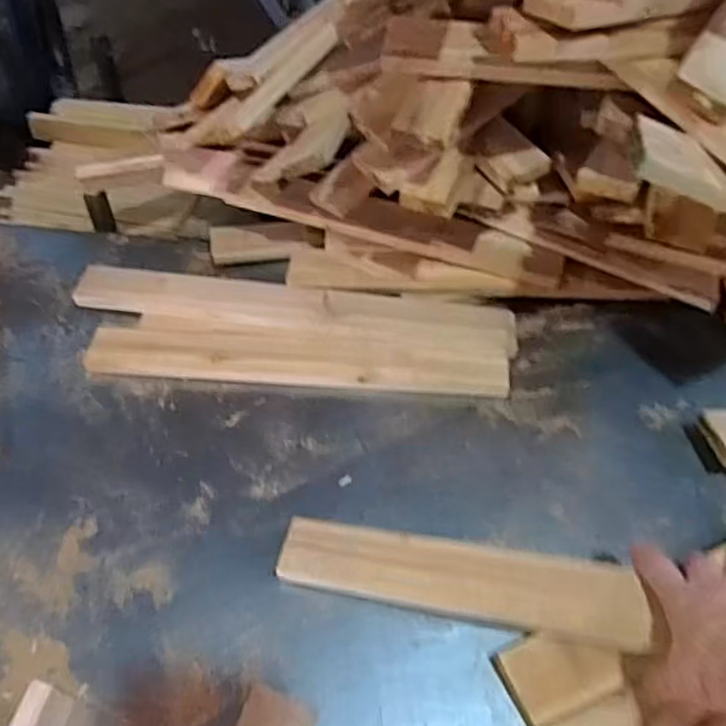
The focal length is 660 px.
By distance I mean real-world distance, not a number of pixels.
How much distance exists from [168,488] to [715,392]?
2.092ft

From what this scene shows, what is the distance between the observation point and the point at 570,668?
583mm

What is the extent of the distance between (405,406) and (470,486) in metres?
0.119

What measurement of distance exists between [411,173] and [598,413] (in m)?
0.351

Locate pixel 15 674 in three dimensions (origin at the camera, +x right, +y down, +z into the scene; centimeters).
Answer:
(-31.7, 28.4, 58.2)

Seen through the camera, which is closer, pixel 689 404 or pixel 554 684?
pixel 554 684

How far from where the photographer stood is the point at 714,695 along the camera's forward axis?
47.5cm

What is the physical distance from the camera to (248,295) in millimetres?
846

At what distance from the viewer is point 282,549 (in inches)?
25.52

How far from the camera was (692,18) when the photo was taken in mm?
646

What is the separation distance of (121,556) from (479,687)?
361mm

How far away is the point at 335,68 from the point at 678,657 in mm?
733

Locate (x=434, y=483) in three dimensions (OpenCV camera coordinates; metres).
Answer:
(0.074, 0.129, 0.717)

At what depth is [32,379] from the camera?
31.27 inches

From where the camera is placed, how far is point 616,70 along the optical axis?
64.5 cm

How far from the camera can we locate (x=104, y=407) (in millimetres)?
773

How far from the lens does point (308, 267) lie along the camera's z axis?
2.853ft

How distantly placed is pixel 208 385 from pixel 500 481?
35.3 cm

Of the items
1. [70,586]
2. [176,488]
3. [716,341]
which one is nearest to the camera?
[70,586]

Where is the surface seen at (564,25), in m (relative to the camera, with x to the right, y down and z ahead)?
(0.170, -0.288, 0.571)

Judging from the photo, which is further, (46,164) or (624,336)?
(46,164)

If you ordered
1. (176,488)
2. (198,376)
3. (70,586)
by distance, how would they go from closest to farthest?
(70,586), (176,488), (198,376)

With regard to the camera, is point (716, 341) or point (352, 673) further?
point (716, 341)
